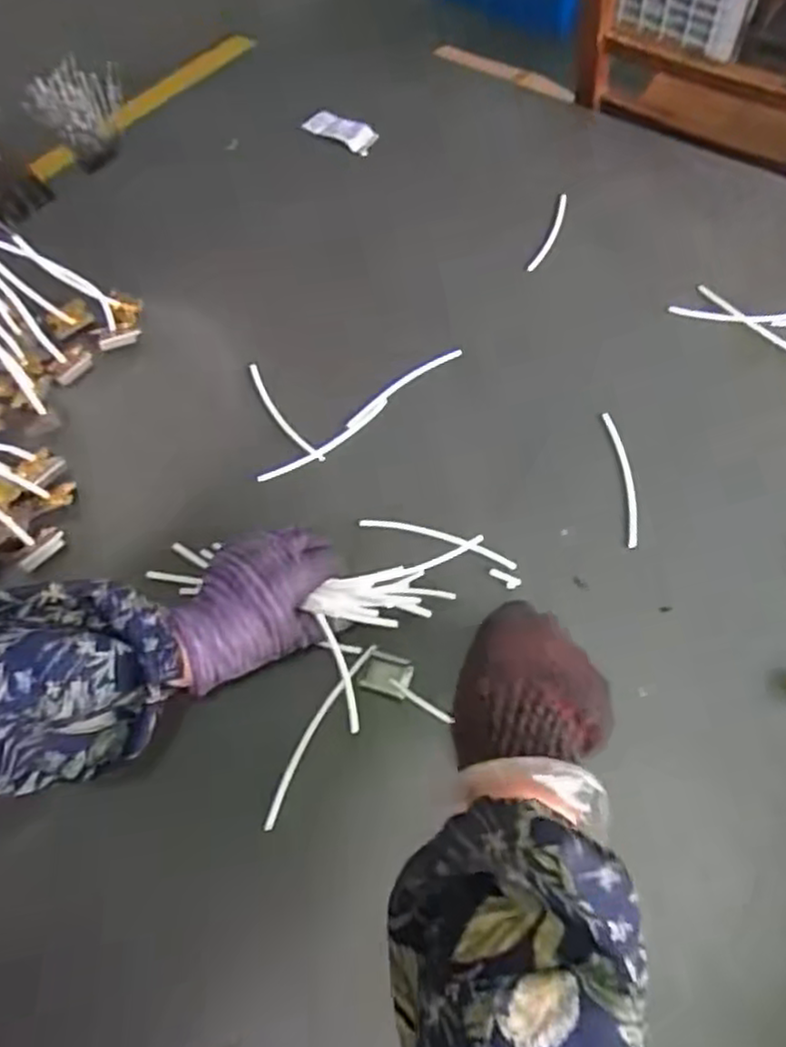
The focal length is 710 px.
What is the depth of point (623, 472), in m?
0.592
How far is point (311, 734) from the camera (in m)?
0.478
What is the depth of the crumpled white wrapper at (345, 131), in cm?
86.9
